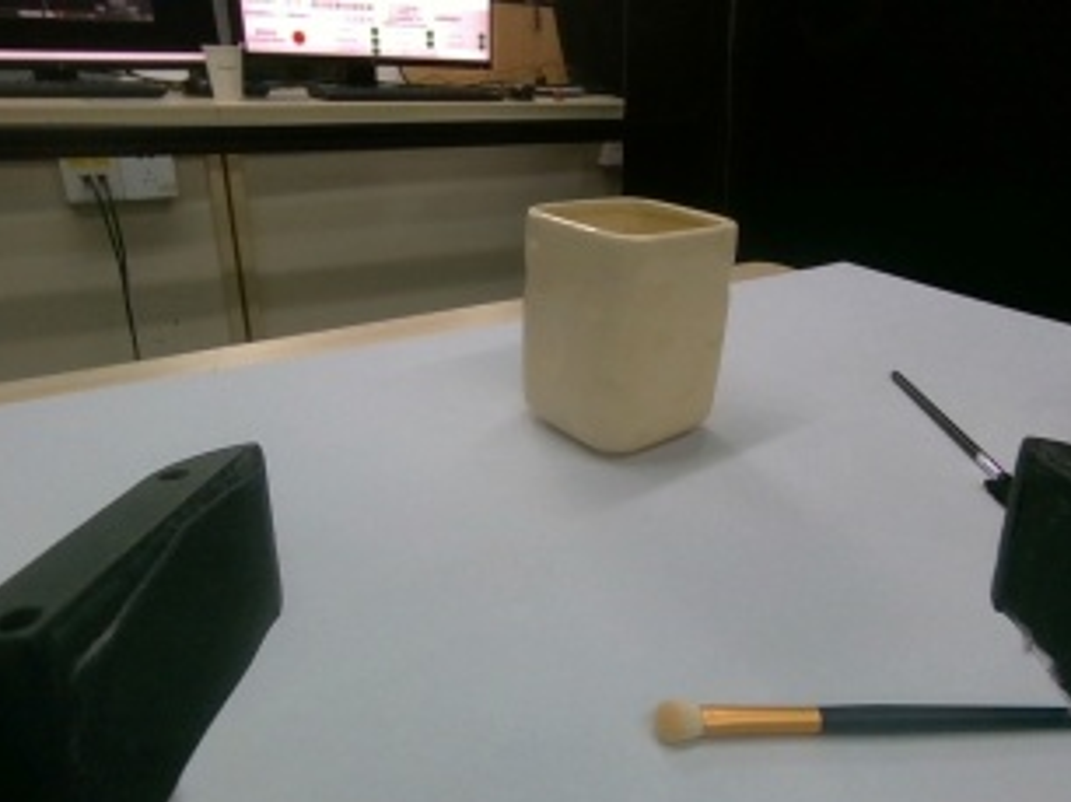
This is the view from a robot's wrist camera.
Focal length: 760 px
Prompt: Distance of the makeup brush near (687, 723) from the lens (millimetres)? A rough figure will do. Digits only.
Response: 223

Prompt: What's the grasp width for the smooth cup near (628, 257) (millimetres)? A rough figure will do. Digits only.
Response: 99

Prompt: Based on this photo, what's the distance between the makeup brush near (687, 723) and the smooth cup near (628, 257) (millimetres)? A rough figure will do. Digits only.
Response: 190

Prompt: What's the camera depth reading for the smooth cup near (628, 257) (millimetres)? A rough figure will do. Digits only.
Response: 326

